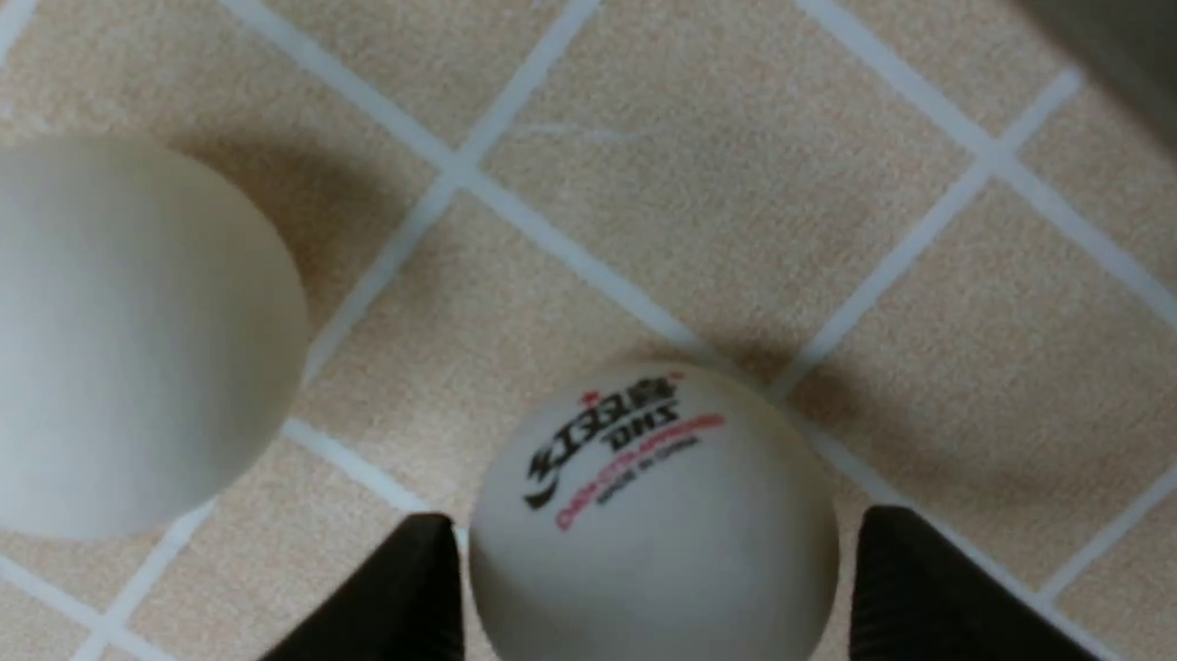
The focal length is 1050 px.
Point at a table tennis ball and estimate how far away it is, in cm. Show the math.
Position in the image: (84, 327)
Edge pixels: (0, 154), (162, 521)
Size in the image = sqrt((162 - 0)^2 + (521 - 154)^2) = 401 px
Physical size: about 3.6 cm
Depth = focal length * physical size / size in the image = 1050 * 3.6 / 401 = 9.4 cm
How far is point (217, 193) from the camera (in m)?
0.102
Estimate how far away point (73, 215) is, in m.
0.091
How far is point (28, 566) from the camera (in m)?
0.136
